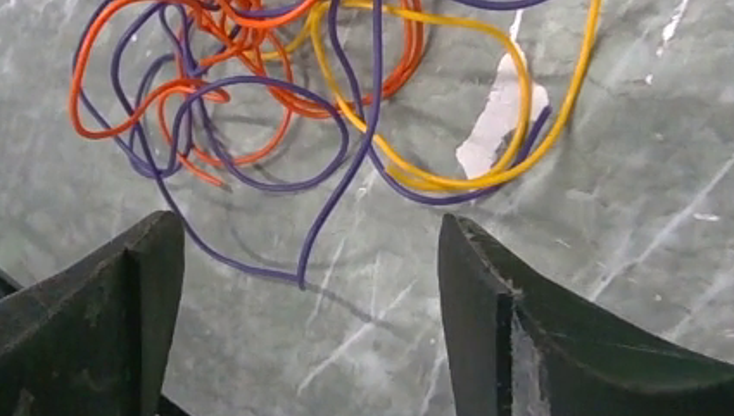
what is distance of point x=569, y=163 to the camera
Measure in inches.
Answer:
Somewhere near 6.8 inches.
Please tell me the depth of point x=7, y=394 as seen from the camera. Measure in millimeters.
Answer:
Roughly 71 millimeters from the viewpoint.
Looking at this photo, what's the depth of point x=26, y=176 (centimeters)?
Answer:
Approximately 31.7 centimeters.
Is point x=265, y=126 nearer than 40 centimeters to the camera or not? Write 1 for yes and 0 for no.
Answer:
1
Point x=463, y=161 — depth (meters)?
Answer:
It's about 0.189 meters away.
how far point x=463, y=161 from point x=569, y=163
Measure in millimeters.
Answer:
My estimate is 27 millimeters.
